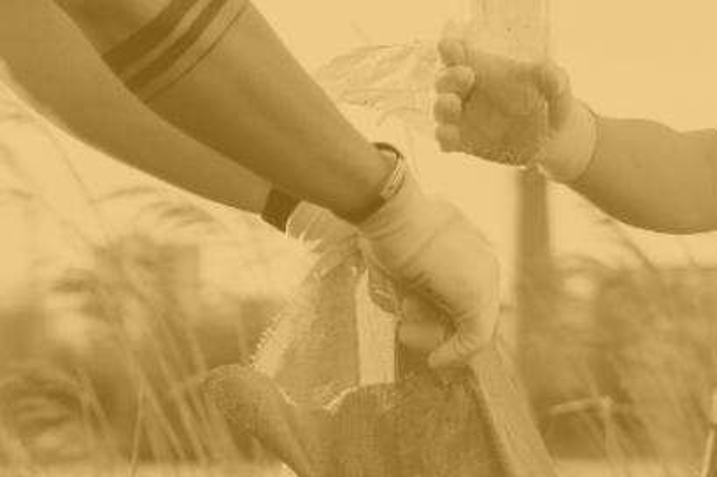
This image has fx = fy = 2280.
the dark wristband at pixel <383, 188> size along longest axis: 0.07 m.
sensor-to-dark wristband at pixel <383, 188> distance: 1.93 m.
